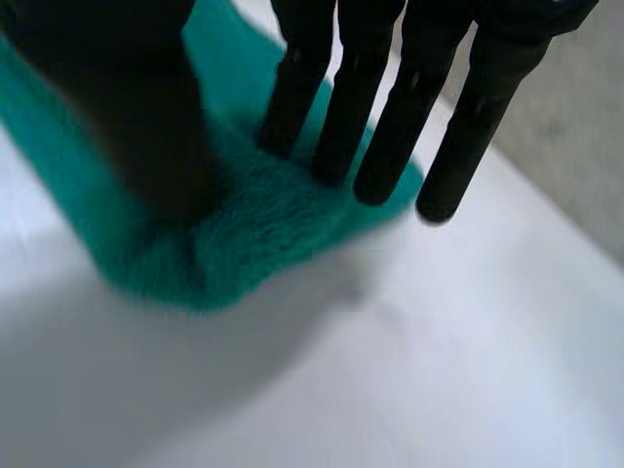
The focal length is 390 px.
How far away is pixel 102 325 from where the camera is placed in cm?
12.7

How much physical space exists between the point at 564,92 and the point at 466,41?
158 millimetres

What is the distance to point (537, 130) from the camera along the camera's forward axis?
556 mm

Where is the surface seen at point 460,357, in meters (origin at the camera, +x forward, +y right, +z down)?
(0.196, 0.078, 0.065)

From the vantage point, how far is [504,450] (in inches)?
6.70

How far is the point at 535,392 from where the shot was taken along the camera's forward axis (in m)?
0.212

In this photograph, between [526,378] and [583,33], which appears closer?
[526,378]

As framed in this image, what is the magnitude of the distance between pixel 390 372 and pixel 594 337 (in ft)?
0.802

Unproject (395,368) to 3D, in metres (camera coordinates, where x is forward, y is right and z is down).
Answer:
(0.166, 0.038, 0.059)

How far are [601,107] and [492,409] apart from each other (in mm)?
510

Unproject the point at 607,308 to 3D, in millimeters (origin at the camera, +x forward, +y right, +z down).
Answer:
(379, 298, 77)

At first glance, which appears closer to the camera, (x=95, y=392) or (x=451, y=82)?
(x=95, y=392)

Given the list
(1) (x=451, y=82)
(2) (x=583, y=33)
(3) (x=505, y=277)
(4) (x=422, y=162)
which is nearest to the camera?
(3) (x=505, y=277)

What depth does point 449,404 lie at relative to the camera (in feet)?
0.559

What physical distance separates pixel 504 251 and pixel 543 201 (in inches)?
11.41

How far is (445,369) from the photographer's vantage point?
0.601 ft

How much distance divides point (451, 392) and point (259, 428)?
0.096m

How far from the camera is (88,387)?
0.114 m

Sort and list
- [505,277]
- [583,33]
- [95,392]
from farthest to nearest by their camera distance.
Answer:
[583,33] → [505,277] → [95,392]

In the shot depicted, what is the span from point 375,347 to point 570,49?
0.556 metres

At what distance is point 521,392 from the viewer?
0.205 meters

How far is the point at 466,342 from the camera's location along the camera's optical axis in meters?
0.206
